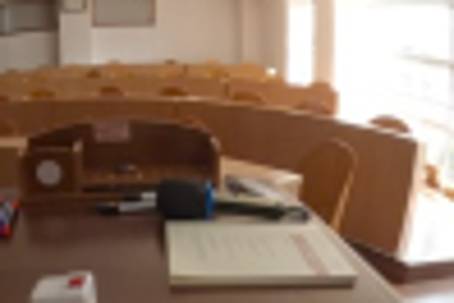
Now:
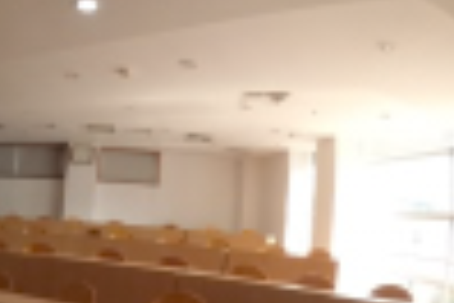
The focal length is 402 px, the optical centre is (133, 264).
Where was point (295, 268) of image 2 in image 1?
[295, 96]
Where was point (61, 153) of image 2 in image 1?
[52, 4]
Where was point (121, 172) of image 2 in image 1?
[115, 15]
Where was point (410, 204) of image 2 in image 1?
[412, 47]
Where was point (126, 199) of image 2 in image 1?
[122, 40]
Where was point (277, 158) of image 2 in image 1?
out of view
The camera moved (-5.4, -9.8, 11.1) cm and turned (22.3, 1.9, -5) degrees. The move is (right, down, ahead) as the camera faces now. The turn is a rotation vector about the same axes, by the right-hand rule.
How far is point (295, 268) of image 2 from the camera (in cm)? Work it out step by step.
Same point in image 1: (295, 96)
Lens distortion: too large to triangulate
Depth ≈ 381.8 cm
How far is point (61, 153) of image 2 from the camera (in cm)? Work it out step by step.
Same point in image 1: (52, 4)
Lens distortion: too large to triangulate
Depth ≈ 720.2 cm
